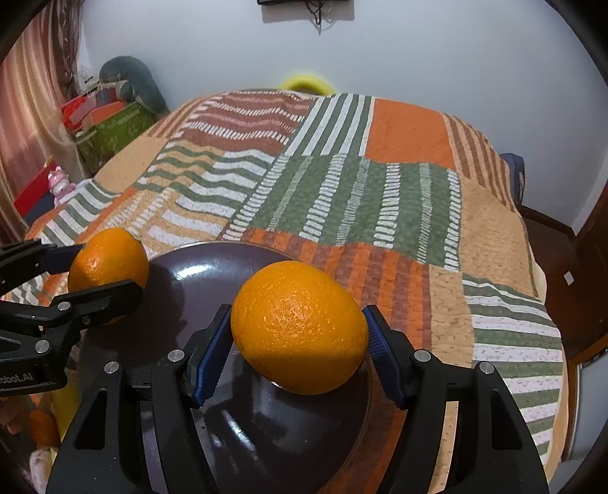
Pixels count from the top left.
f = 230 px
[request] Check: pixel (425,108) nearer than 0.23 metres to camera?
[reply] no
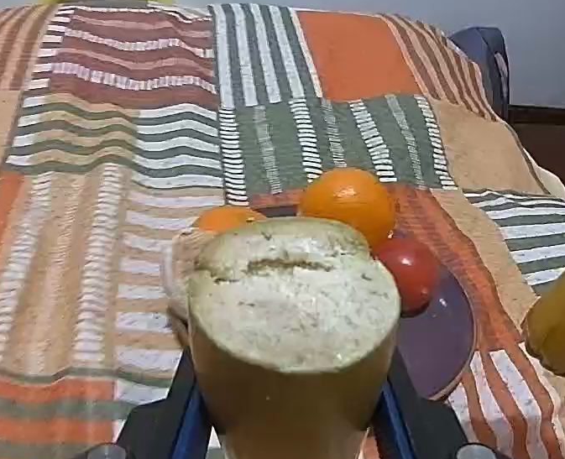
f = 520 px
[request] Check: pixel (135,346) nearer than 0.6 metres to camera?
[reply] yes
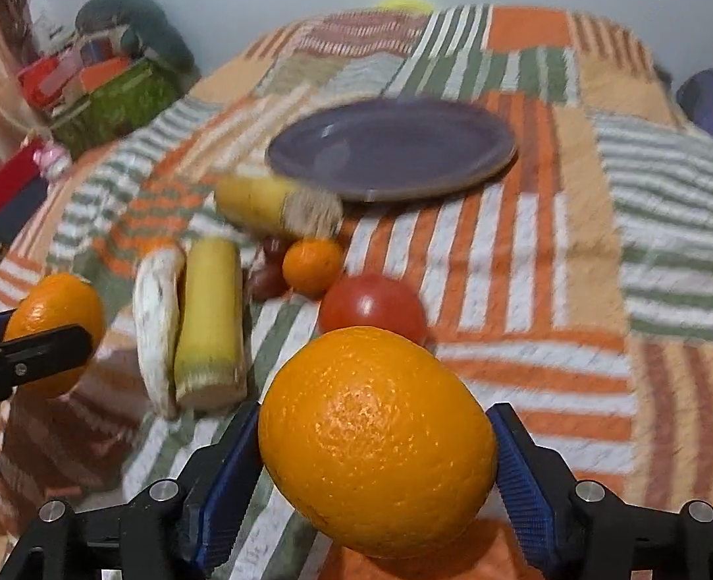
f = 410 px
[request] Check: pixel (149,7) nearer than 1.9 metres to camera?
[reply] yes
